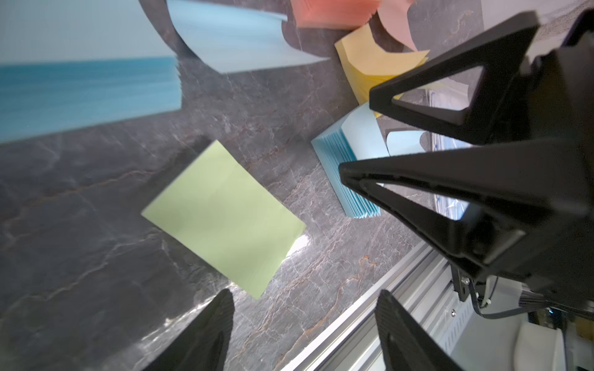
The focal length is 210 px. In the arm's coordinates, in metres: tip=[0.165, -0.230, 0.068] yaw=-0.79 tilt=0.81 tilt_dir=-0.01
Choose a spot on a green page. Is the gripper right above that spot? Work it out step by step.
Green page: at (215, 209)
Going straight down, the gripper lands at: (257, 271)
Offset right in the image ~ -0.026 m
Offset up in the image ~ 0.039 m
Image right, in the arm's axes = (cos(yaw), sin(yaw)) = (cos(-0.79), sin(-0.79)) = (0.704, -0.710)
Image up, in the arm's axes = (-sin(yaw), cos(yaw)) = (0.710, 0.704)
Move = offset right * image right + offset up * image up = -0.026 * (0.704, -0.710) + 0.039 * (0.710, 0.704) = (0.009, 0.046) m
Goal = tip + move = (0.165, -0.230) + (0.009, 0.046) = (0.174, -0.184) m
Distance to move = sqrt(0.009**2 + 0.046**2) = 0.047 m
Lined up (within 0.02 m)? 0.047 >= 0.02, so no
